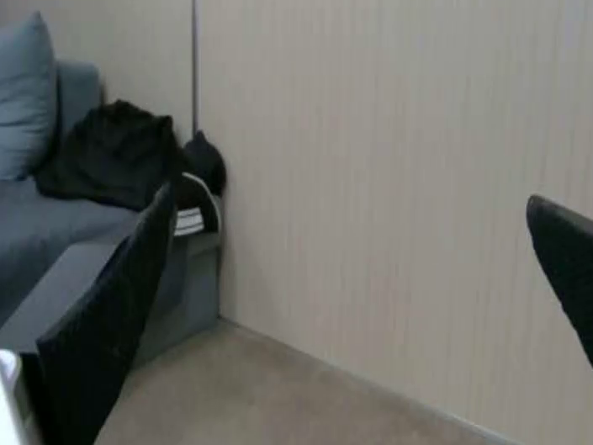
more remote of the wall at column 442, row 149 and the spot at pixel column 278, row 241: spot at pixel column 278, row 241
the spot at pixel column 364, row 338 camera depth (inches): 37.4
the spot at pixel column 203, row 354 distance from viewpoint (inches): 41.5
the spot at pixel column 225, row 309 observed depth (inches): 47.7
